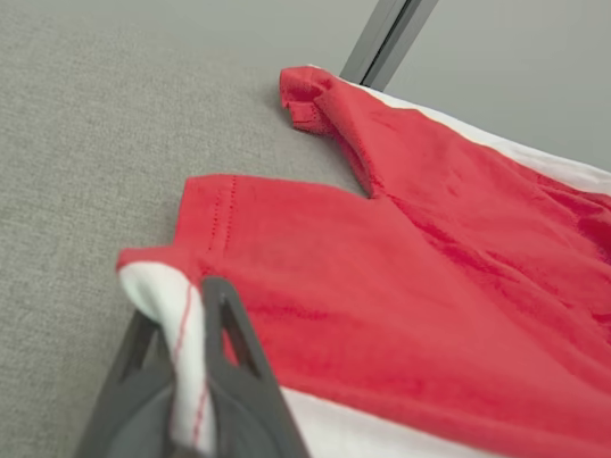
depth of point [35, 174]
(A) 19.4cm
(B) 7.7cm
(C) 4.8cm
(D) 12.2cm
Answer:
(A)
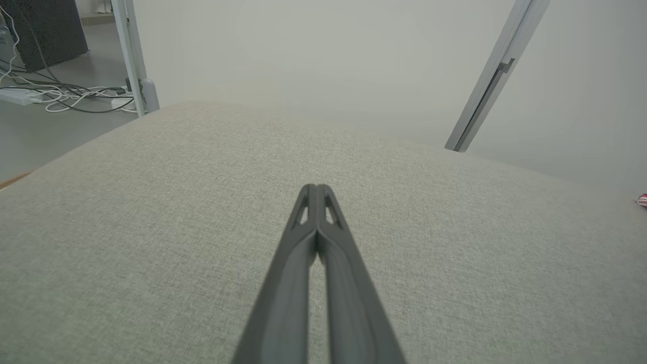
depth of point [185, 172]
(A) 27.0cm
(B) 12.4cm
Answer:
(A)
